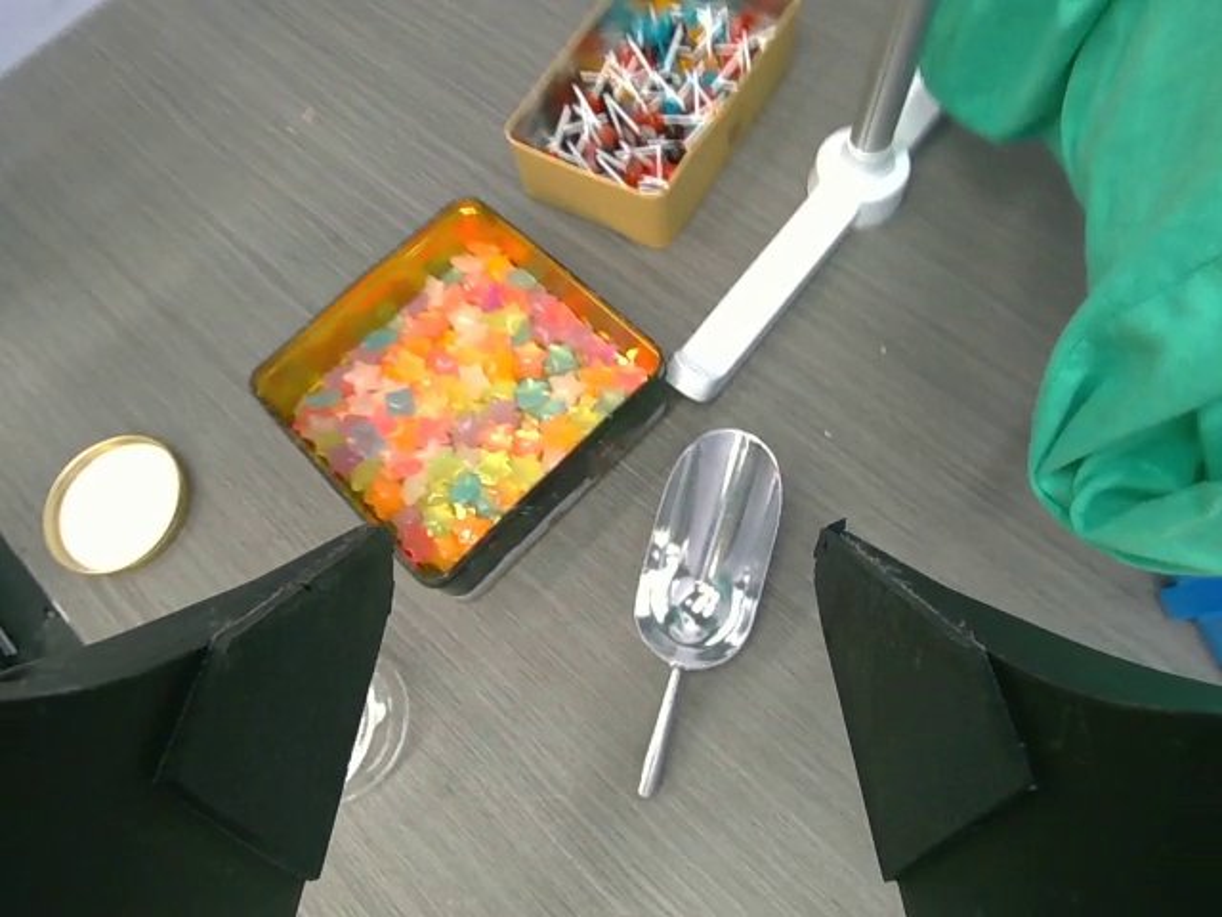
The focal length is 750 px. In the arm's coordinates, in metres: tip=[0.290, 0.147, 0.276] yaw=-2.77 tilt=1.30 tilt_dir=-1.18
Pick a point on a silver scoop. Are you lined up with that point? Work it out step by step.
Silver scoop: pixel (718, 514)
Where the gripper would land if it went straight down: (647, 701)
Error right in the picture ≈ 0.037 m
Error up in the picture ≈ 0.079 m
Picture right, in the arm's axes = (cos(yaw), sin(yaw)) = (cos(-2.77), sin(-2.77)) = (-0.932, -0.363)
Picture up, in the arm's axes = (-sin(yaw), cos(yaw)) = (0.363, -0.932)
Move = error right · picture right + error up · picture up = 0.037 · (-0.932, -0.363) + 0.079 · (0.363, -0.932) = (-0.006, -0.087) m
Target = tip + move = (0.290, 0.147) + (-0.006, -0.087) = (0.284, 0.060) m
Distance to move = √((-0.006)² + (-0.087)²) = 0.087 m
Lined up (within 0.02 m)? 0.087 ≥ 0.02, so no
